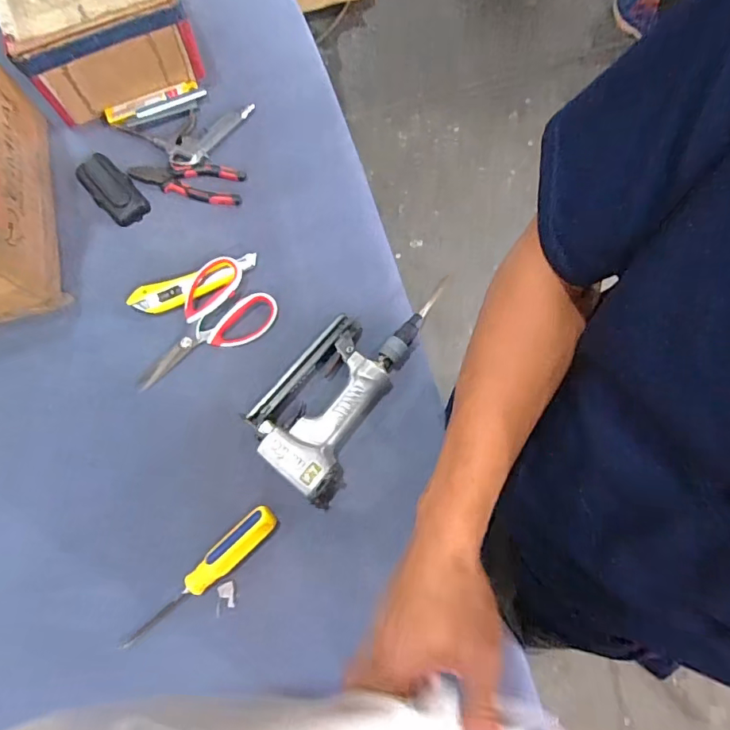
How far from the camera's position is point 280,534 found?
0.574m

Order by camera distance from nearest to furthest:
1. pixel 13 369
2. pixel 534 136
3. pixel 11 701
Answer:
1. pixel 11 701
2. pixel 13 369
3. pixel 534 136

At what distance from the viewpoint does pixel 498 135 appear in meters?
1.536

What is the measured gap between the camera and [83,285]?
0.626 metres

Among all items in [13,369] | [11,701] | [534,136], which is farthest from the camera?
[534,136]

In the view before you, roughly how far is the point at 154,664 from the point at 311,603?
0.172 metres

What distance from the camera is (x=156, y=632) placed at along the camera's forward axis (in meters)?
0.537

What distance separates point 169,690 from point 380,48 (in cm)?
181.6

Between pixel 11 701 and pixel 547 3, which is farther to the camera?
pixel 547 3

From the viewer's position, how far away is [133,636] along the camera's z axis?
533 mm

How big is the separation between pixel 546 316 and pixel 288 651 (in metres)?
0.449

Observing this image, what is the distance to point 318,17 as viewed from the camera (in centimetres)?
161.3

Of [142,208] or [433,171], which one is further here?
[433,171]

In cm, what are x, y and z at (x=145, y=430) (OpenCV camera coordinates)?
(-26.4, 7.8, 59.1)

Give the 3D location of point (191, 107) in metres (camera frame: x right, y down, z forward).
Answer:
(-0.247, -0.368, 0.679)

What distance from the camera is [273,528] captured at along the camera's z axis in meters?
0.564

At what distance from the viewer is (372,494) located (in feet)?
1.946

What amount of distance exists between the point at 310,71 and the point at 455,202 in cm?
86.7

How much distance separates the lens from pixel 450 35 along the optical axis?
1635 mm

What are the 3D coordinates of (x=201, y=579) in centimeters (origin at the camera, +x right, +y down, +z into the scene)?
(-17.7, 23.1, 54.0)

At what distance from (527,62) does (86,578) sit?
1827mm

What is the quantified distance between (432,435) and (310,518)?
175 millimetres

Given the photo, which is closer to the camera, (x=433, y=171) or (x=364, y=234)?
(x=364, y=234)
